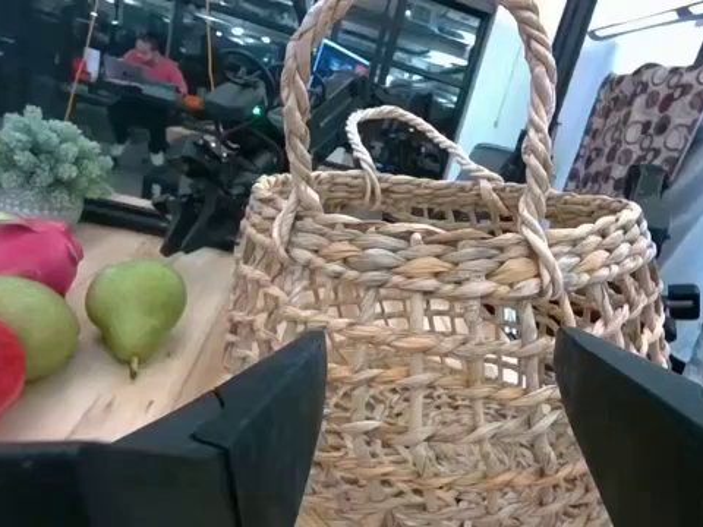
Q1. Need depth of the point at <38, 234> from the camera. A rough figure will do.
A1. Roughly 44cm from the viewpoint.

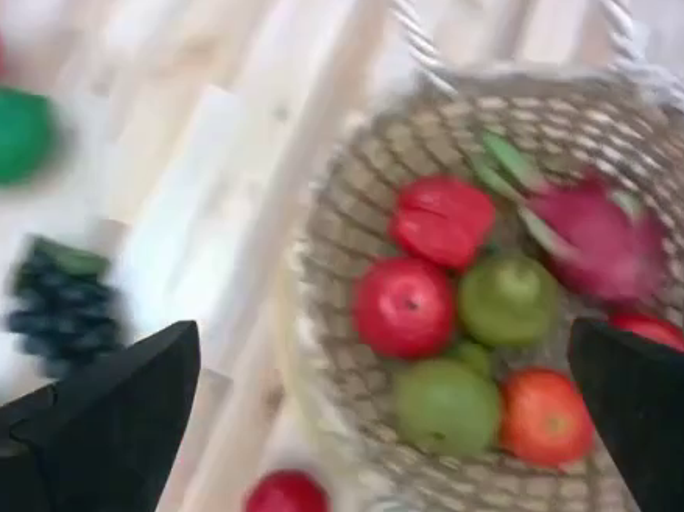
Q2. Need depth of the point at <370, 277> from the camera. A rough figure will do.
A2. Roughly 38cm from the viewpoint.

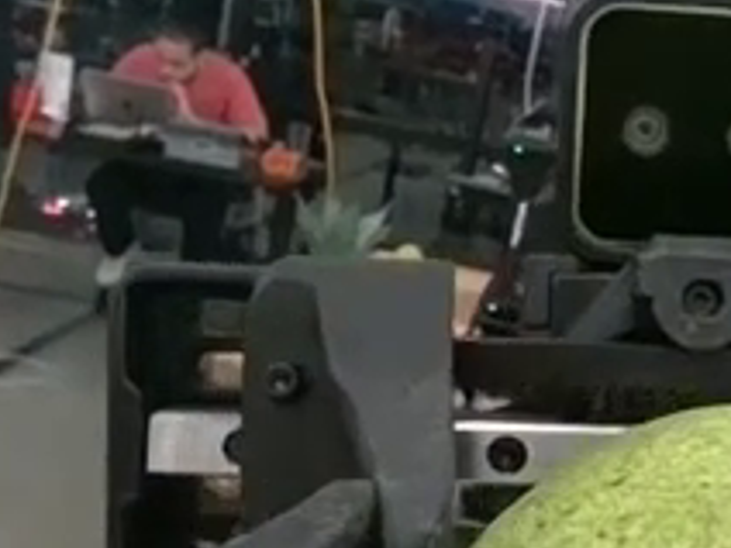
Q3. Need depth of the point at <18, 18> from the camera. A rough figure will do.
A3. Roughly 467cm from the viewpoint.

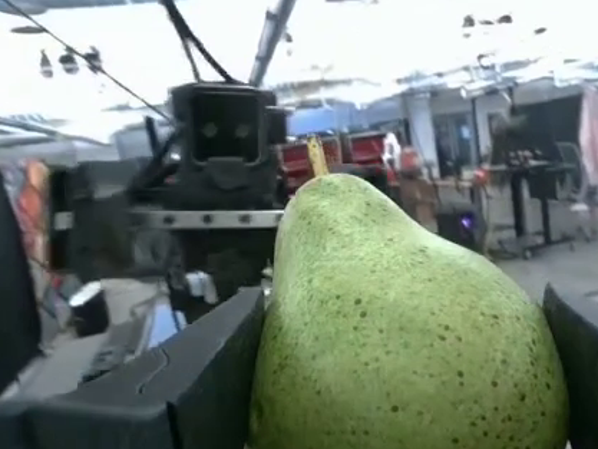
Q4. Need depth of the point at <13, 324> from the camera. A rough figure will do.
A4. Roughly 341cm from the viewpoint.

